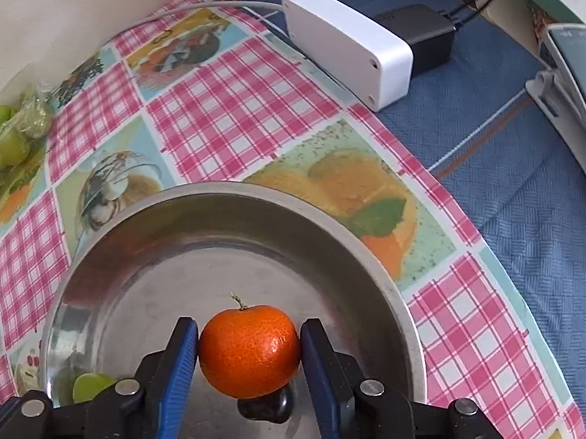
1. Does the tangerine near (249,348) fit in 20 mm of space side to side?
No
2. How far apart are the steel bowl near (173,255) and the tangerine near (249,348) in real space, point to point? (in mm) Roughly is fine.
Straight line: 117 mm.
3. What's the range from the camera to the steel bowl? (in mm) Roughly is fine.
Approximately 208 mm.
